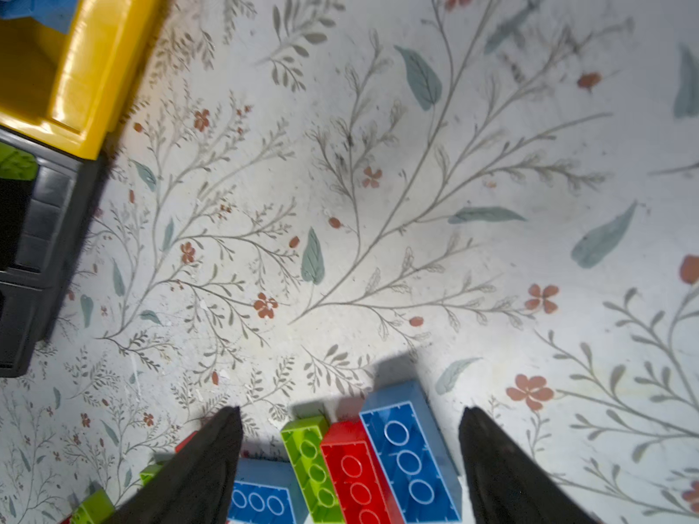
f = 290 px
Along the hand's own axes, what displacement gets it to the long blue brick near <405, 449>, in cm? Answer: 2.7 cm right, 6.8 cm down, 3.5 cm forward.
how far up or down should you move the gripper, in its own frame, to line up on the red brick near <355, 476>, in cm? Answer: 9.5 cm down.
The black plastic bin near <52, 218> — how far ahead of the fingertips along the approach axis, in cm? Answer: 14.3 cm.
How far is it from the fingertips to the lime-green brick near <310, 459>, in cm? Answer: 12.7 cm.
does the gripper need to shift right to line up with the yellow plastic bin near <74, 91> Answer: No.
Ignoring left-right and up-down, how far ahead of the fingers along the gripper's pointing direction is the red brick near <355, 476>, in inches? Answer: 1.5 in.
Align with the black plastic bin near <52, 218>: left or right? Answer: Left.
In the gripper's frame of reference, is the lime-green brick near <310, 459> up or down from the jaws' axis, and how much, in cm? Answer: 11.0 cm down.
